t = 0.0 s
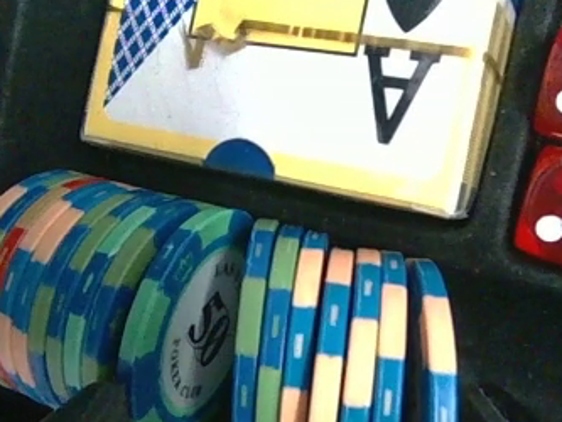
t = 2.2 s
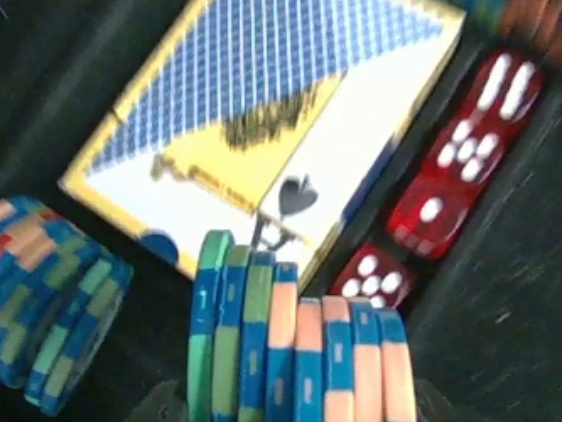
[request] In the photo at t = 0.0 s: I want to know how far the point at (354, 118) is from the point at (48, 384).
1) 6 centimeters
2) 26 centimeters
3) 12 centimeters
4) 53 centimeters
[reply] 1)
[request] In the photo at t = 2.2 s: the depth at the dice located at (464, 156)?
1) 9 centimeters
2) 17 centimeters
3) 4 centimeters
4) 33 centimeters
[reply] 2)
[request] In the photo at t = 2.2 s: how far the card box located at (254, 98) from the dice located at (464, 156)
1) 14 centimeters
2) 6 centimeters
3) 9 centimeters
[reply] 2)
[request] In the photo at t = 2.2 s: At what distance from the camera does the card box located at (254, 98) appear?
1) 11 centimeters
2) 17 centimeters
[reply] 2)
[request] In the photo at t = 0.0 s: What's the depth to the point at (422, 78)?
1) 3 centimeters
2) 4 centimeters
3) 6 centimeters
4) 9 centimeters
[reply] 4)
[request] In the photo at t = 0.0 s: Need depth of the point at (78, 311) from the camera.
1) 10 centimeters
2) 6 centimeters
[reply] 1)
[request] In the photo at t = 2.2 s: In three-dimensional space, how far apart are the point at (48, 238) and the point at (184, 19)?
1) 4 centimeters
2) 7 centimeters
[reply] 2)
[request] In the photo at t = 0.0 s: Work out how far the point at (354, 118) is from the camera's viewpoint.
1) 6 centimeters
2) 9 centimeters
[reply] 2)
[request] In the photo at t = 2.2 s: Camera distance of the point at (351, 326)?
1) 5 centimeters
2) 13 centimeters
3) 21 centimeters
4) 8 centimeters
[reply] 4)
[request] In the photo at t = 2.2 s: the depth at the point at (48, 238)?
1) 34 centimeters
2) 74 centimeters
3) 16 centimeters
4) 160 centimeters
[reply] 3)
